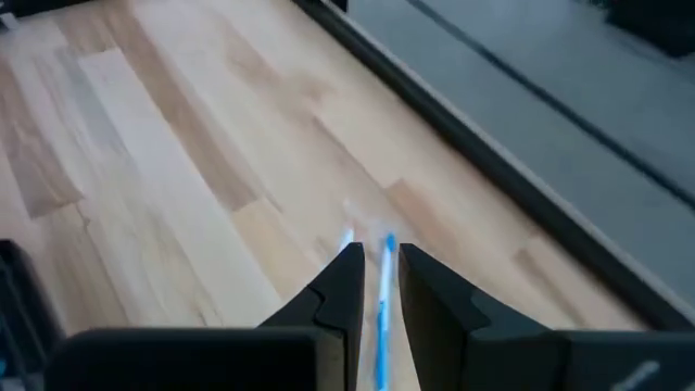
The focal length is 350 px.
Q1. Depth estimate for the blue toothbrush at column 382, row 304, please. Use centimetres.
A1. Depth: 27.9 centimetres.

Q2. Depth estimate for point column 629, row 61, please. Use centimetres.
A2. Depth: 204.9 centimetres.

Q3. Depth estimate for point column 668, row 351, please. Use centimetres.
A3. Depth: 3.5 centimetres.

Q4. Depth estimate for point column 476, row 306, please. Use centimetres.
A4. Depth: 6.6 centimetres.

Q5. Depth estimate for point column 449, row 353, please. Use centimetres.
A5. Depth: 6.6 centimetres.

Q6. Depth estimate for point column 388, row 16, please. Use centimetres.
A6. Depth: 207.9 centimetres.

